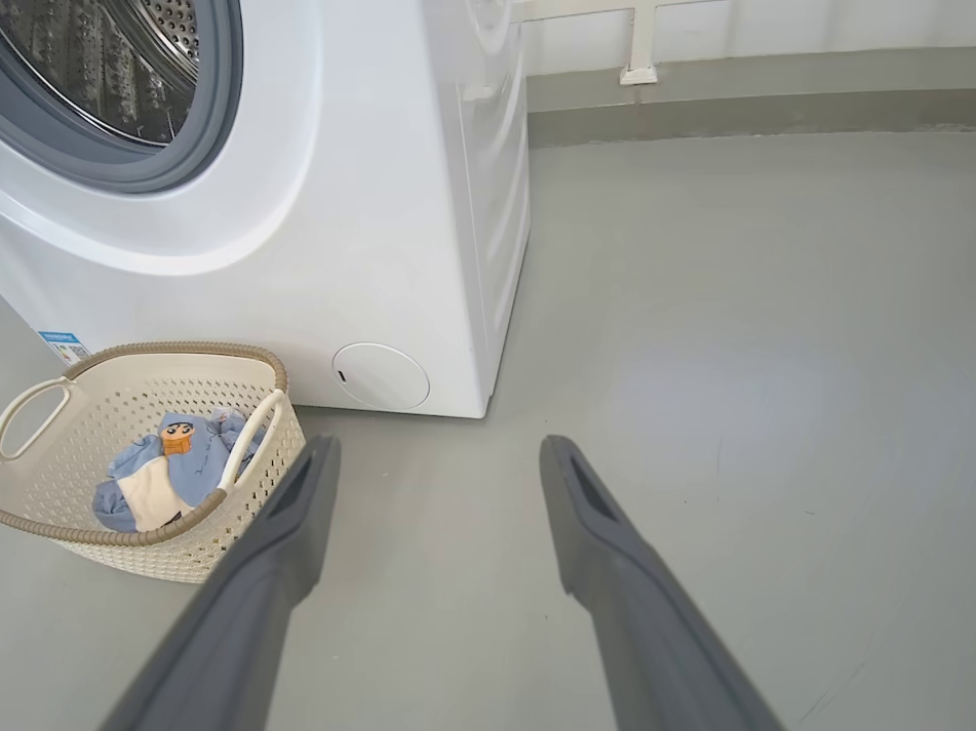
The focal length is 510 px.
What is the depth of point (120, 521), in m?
0.491
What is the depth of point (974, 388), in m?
0.475
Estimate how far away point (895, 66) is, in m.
0.866
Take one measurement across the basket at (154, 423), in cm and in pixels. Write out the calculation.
Physical size ~ 22.6 cm
Endpoints: (99, 561), (187, 342)
Apparent size = sqrt((187 - 99)**2 + (561 - 342)**2) = 236 px
